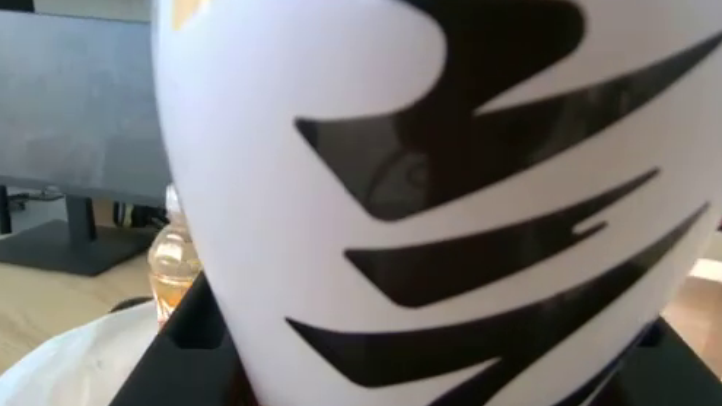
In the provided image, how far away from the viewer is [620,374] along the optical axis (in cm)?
7.4

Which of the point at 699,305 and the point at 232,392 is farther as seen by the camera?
the point at 699,305

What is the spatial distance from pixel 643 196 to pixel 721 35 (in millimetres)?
16

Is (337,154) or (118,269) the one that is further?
(118,269)

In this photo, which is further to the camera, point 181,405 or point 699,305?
point 699,305

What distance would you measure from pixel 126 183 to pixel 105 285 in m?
0.15

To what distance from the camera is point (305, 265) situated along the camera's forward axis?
0.182 ft

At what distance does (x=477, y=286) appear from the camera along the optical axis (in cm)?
5.4

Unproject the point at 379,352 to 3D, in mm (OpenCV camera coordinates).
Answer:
(2, 19, 60)

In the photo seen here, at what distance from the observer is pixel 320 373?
64mm

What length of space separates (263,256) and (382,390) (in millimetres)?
24

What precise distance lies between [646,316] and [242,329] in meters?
0.06

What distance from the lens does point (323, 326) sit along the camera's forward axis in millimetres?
59

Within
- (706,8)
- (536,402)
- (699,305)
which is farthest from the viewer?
(699,305)

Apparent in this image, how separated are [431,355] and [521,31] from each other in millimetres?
38

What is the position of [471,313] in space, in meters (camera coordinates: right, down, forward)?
(0.013, 0.013, 0.056)

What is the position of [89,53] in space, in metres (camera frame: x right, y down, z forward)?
(-0.414, -0.228, 0.756)

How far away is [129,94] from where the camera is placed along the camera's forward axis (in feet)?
2.43

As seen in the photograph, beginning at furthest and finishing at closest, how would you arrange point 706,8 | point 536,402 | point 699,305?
1. point 699,305
2. point 536,402
3. point 706,8

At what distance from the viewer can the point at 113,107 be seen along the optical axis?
745mm

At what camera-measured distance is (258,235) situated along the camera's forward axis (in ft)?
0.18

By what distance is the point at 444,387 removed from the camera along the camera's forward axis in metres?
0.06
